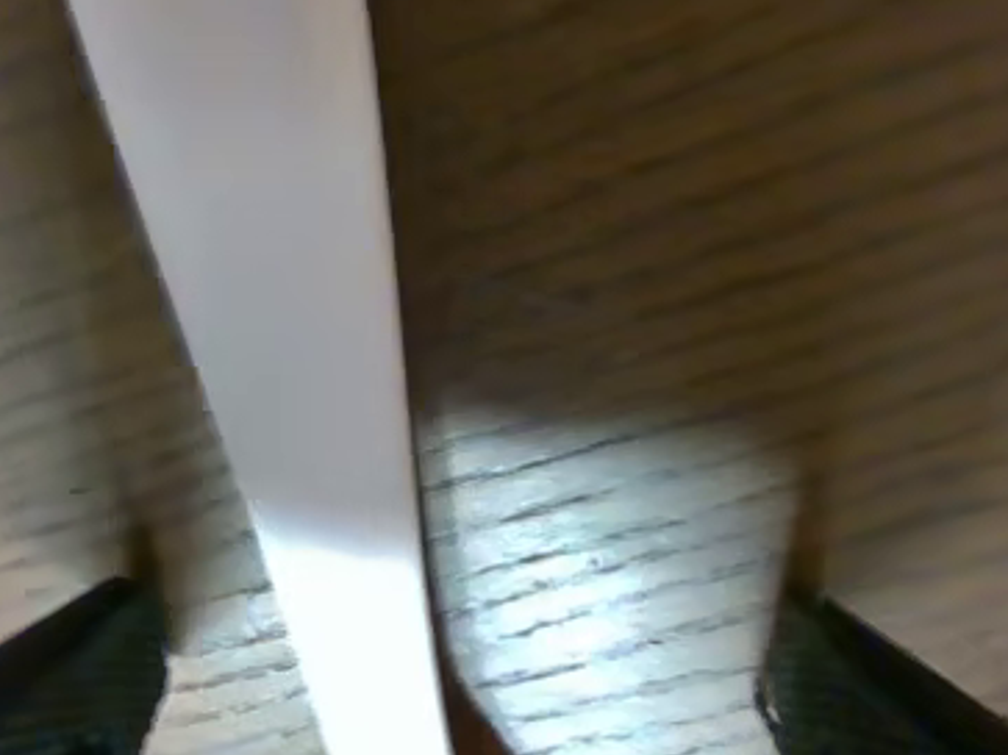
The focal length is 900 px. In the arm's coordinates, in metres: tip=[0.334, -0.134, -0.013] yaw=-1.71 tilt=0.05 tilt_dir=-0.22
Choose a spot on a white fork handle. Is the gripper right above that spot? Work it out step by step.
White fork handle: at (248, 251)
Where the gripper would land: (459, 645)
Gap right in the image ≈ -0.018 m
Gap up in the image ≈ 0.046 m
Image right, in the arm's axes = (cos(yaw), sin(yaw)) = (cos(-1.71), sin(-1.71)) = (-0.139, -0.990)
Image up, in the arm's axes = (-sin(yaw), cos(yaw)) = (0.990, -0.139)
Move = gap right × image right + gap up × image up = -0.018 × (-0.139, -0.990) + 0.046 × (0.990, -0.139) = (0.048, 0.011) m
New position = tip + move = (0.334, -0.134) + (0.048, 0.011) = (0.382, -0.123) m
Distance to move = √(0.048² + 0.011²) = 0.049 m
Lined up (within 0.02 m)? 0.049 ≥ 0.02, so no
